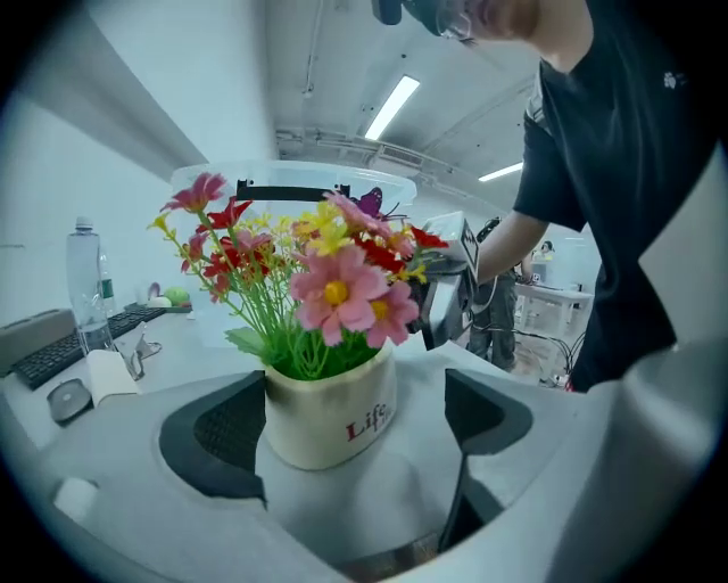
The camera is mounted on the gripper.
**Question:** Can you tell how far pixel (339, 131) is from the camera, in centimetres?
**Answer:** About 216 centimetres.

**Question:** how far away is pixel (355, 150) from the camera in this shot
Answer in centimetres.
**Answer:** About 283 centimetres.

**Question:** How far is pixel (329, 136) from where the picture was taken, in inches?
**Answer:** About 90 inches.

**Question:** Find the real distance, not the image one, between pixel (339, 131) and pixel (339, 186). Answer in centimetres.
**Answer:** About 304 centimetres.

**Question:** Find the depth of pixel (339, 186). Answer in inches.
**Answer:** About 10 inches.

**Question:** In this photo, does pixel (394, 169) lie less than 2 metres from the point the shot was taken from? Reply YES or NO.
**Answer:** NO.

